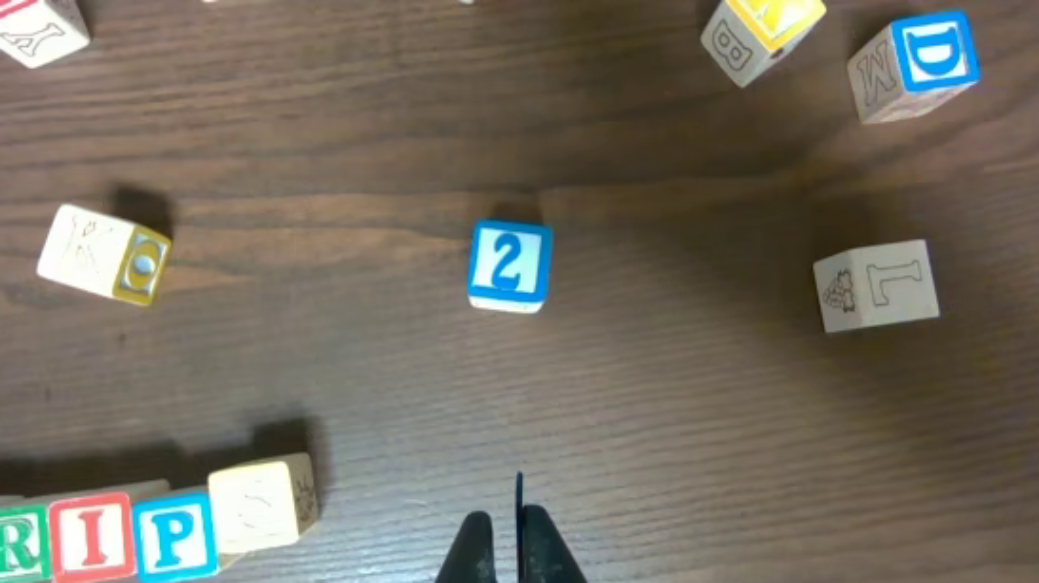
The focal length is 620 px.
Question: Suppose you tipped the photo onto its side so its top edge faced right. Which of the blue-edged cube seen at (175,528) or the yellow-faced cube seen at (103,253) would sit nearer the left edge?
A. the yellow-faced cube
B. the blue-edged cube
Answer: B

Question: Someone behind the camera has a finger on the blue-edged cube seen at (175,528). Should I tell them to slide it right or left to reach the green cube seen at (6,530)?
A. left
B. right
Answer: A

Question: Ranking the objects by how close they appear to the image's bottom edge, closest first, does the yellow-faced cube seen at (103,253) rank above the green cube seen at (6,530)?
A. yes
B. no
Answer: B

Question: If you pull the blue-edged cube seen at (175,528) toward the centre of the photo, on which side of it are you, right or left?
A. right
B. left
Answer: A

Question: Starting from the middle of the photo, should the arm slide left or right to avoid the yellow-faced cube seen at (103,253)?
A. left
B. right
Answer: B

